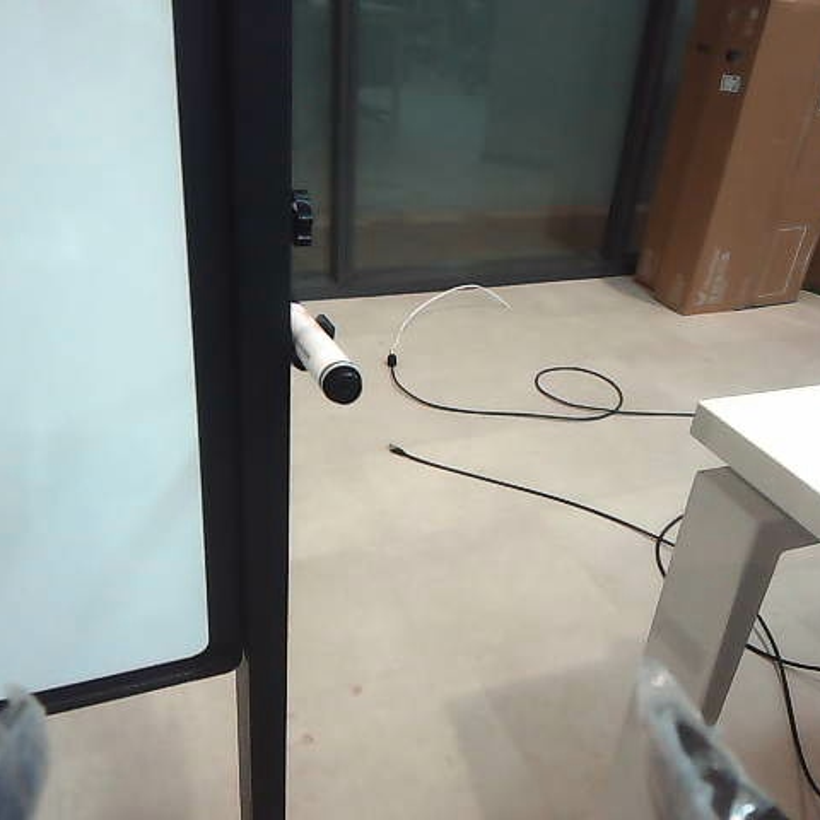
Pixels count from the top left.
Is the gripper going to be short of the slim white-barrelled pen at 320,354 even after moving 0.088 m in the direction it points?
Yes
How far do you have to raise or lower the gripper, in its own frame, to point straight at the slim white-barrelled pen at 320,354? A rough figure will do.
Down by 0.05 m
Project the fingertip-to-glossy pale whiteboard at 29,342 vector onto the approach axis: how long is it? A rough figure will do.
Approx. 0.19 m
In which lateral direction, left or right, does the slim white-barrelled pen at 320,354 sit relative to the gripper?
Left
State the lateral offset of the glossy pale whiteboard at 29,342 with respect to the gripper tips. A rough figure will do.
Left by 0.14 m
